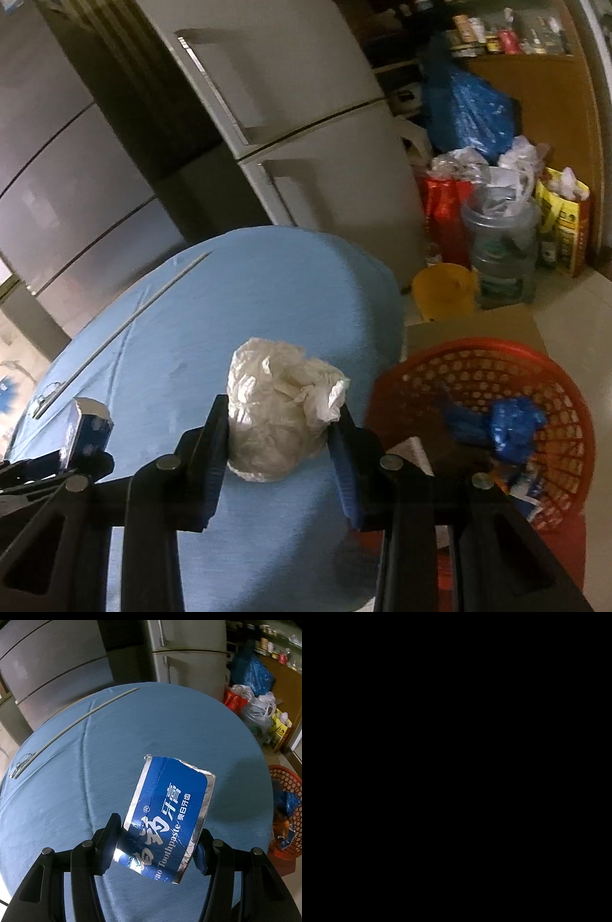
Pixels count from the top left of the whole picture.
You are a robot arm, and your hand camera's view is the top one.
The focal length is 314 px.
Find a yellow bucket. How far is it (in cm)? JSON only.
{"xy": [445, 290], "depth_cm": 84.7}
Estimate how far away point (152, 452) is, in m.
0.312
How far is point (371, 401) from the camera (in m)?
0.279
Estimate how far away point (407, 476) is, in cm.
6.7
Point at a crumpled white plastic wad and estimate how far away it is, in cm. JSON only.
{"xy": [280, 410], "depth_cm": 10.1}
